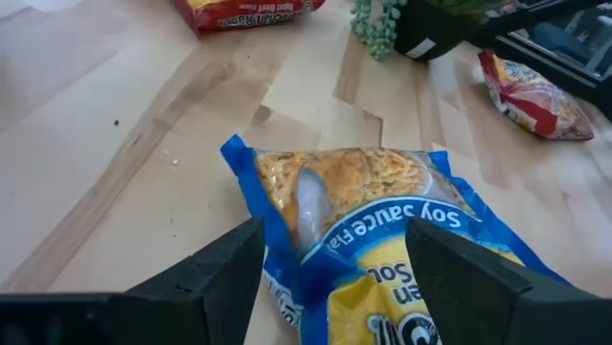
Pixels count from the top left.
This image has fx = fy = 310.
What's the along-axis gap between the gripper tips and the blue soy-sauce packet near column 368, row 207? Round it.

3 cm

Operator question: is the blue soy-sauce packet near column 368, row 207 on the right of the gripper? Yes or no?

yes

